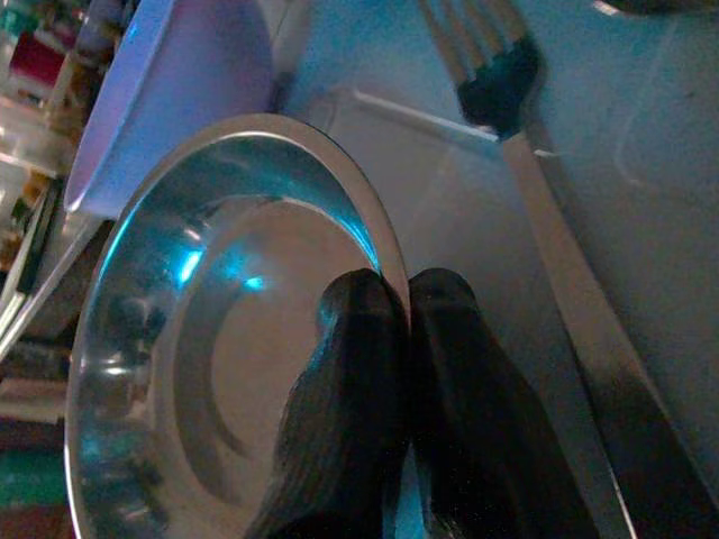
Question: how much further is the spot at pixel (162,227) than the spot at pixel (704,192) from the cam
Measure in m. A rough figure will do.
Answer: Looks like 0.08 meters.

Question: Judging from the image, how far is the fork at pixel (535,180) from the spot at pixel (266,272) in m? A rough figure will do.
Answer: Estimated: 0.09 meters.

